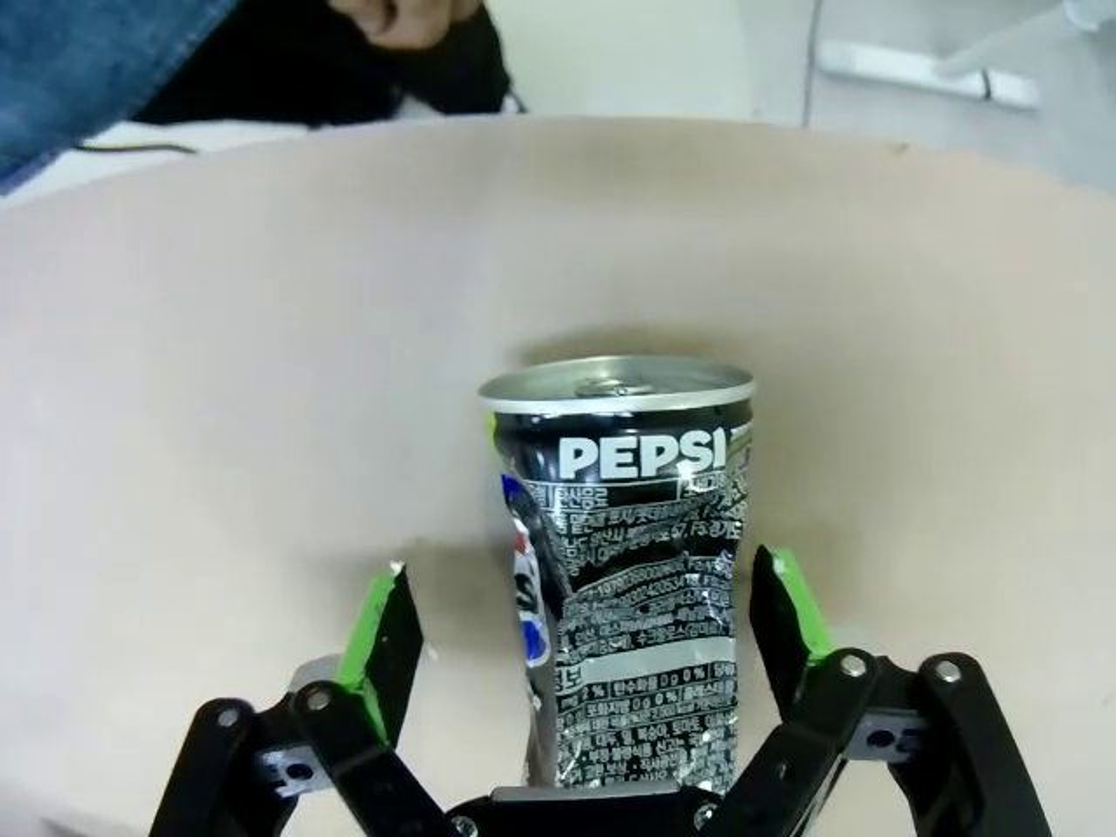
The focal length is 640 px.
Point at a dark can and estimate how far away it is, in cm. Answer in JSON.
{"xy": [625, 452], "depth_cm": 10.4}
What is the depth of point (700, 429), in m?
0.104
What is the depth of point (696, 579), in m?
0.112
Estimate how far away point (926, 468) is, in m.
0.143
